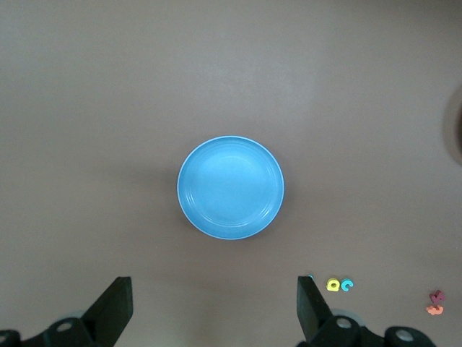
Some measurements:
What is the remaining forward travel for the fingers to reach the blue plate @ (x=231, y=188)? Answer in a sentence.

To be level with the blue plate @ (x=231, y=188), the gripper must still advance 0.376 m.

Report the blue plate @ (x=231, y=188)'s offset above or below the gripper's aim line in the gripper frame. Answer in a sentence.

The gripper's vertical error to the blue plate @ (x=231, y=188), expressed in its own frame, is 0.007 m up.

